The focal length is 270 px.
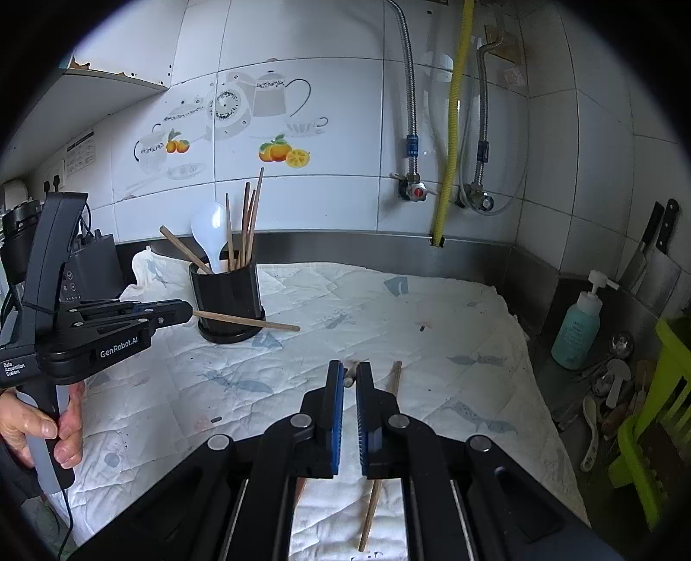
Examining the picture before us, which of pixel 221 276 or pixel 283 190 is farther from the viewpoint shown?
pixel 283 190

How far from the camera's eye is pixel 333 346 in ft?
1.217

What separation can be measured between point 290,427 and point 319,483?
16.8 cm

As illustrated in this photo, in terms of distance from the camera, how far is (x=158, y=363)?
30.4 centimetres

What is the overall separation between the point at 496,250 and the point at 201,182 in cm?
64.6

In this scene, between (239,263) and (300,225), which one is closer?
(239,263)

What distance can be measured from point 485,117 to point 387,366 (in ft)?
1.566

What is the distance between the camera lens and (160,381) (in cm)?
27.4

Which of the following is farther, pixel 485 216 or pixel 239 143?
pixel 485 216

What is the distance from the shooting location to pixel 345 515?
0.529 ft

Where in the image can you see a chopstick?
(246, 320)

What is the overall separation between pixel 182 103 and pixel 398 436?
0.653 meters

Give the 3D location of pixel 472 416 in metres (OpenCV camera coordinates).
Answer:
(0.141, 0.133, 0.254)

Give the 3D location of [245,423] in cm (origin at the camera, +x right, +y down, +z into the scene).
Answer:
(-10.6, 13.2, 24.2)

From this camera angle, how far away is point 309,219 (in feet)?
1.650

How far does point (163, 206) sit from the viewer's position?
472 millimetres

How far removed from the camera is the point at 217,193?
18.49 inches

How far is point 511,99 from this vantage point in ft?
1.191
